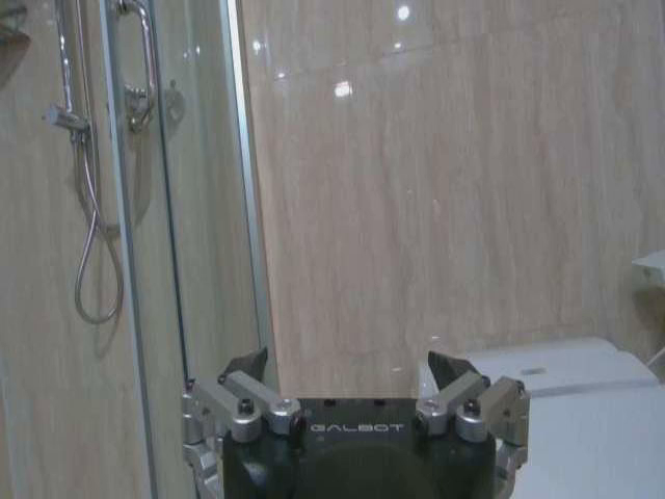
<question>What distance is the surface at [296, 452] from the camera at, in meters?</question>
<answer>0.117</answer>
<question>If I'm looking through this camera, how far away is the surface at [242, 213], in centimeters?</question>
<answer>85.0</answer>
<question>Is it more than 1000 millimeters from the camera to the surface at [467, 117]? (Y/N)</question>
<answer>N</answer>
